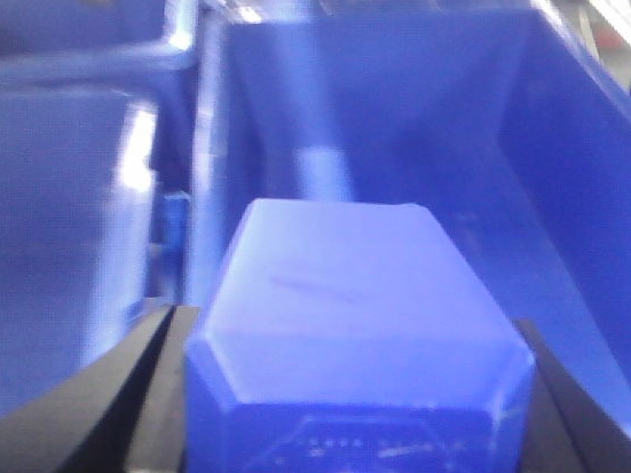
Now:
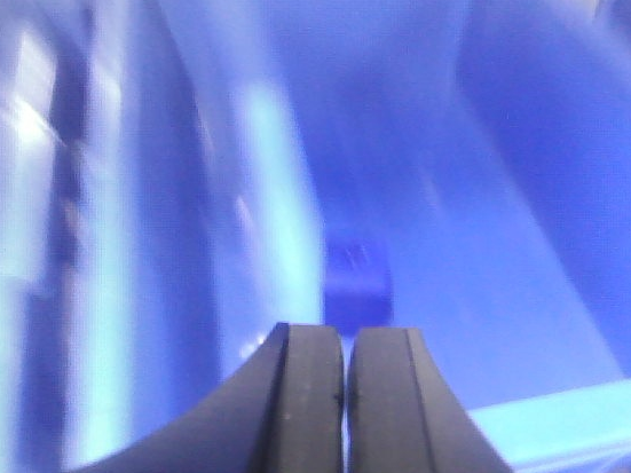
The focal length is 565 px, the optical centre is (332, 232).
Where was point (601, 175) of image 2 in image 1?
[630, 240]
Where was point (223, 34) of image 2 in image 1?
[292, 98]
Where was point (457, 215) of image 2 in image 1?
[496, 267]
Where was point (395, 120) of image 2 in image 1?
[441, 176]
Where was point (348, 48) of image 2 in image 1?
[401, 111]
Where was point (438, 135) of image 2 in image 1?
[480, 192]
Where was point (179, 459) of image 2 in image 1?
on the gripper
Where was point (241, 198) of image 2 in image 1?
hidden
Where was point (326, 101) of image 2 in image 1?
[378, 156]
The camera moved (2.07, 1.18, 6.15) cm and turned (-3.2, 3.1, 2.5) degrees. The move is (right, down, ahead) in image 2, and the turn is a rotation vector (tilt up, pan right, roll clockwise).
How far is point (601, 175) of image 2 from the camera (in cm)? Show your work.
In image 1: (630, 240)
Lens distortion: small
With the camera's turn undone = (630, 240) rotated by (3.2, -3.1, -2.5) degrees = (592, 197)
Parallax in y = 197 − 175 = 22 px
Pixels from centre = 197 − 232 = -35 px
Depth = (focal length × move down − pixels from centre × move ahead) ÷ parallax = (565 × 1.18 − (-35) × 6.15) ÷ 22 = (666.7 − (-215.25)) ÷ 22 = 881.95 ÷ 22 = 40.1 cm
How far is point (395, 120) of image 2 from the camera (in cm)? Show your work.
In image 1: (441, 176)
Lens distortion: small
With the camera's turn undone = (441, 176) rotated by (3.2, -3.1, -2.5) degrees = (407, 141)
Parallax in y = 141 − 120 = 21 px
Pixels from centre = 141 − 232 = -91 px
Depth = (focal length × move down − pixels from centre × move ahead) ÷ parallax = (565 × 1.18 − (-91) × 6.15) ÷ 21 = (666.7 − (-559.65)) ÷ 21 = 1226.35 ÷ 21 = 58.4 cm
